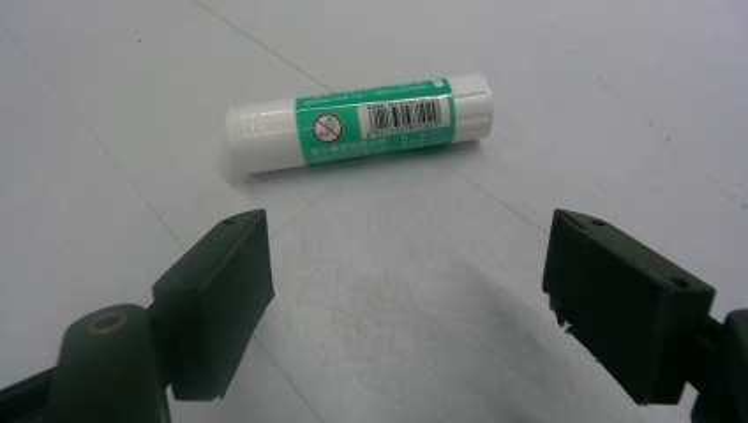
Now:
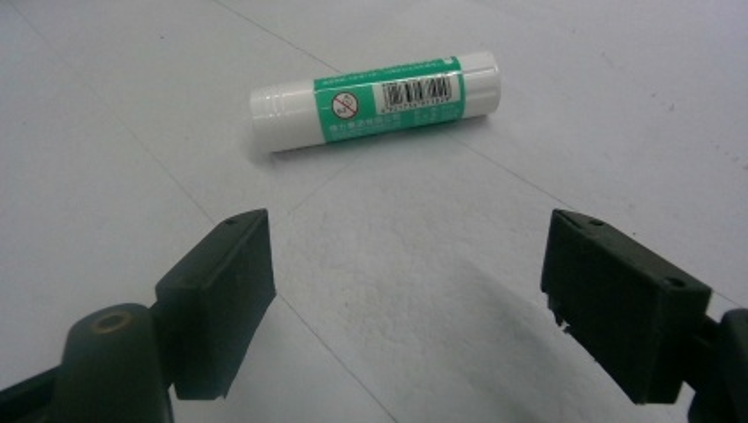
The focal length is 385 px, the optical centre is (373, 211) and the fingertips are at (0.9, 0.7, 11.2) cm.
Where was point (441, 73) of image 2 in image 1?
[431, 96]
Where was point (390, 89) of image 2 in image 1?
[376, 112]
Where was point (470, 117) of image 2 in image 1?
[460, 141]
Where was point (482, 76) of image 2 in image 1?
[474, 101]
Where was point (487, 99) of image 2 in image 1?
[478, 125]
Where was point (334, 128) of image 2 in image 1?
[316, 151]
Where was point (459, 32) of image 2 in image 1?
[452, 48]
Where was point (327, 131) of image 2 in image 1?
[308, 154]
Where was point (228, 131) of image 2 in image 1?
[205, 147]
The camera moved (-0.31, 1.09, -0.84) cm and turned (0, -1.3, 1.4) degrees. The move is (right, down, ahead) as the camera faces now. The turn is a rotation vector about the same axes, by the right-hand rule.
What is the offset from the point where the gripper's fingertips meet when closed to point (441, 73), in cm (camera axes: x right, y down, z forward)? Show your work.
Same point in image 1: (431, 96)
Lens distortion: small
With the camera's turn undone = (431, 96) rotated by (0, 1.3, -1.4) degrees = (437, 94)
Disparity in y = 94 − 73 = 21 px
Pixels from centre = 94 − 211 = -117 px
Depth = (focal length × move down − pixels from centre × move ahead) ÷ disparity = (385 × 1.09 − (-117) × (-0.84)) ÷ 21 = (419.65 − 98.28) ÷ 21 = 321.37 ÷ 21 = 15.3 cm
Right of the camera = (x − centre x) × depth ÷ focal length = (441 − 373) × 15.3 ÷ 385 = 2.7 cm
Down from the camera = (y − centre y) × depth ÷ focal length = (73 − 211) × 15.3 ÷ 385 = -5.5 cm
Offset = (right, down, depth) − fingertips = (2.7, -5.5, 15.3) − (0.9, 0.7, 11.2) = (1.8, -6.2, 4.1) cm
If I closed now, would that point be between the fingertips? no
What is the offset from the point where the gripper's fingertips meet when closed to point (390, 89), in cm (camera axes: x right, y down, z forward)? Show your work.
Same point in image 1: (376, 112)
Lens distortion: small
With the camera's turn undone = (376, 112) rotated by (0, 1.3, -1.4) degrees = (382, 112)
Disparity in y = 112 − 89 = 23 px
Pixels from centre = 112 − 211 = -99 px
Depth = (focal length × move down − pixels from centre × move ahead) ÷ disparity = (385 × 1.09 − (-99) × (-0.84)) ÷ 23 = (419.65 − 83.16) ÷ 23 = 336.49 ÷ 23 = 14.6 cm
Right of the camera = (x − centre x) × depth ÷ focal length = (390 − 373) × 14.6 ÷ 385 = 0.6 cm
Down from the camera = (y − centre y) × depth ÷ focal length = (89 − 211) × 14.6 ÷ 385 = -4.6 cm
Offset = (right, down, depth) − fingertips = (0.6, -4.6, 14.6) − (0.9, 0.7, 11.2) = (-0.3, -5.3, 3.4) cm
If I closed now, would that point be between the fingertips? no
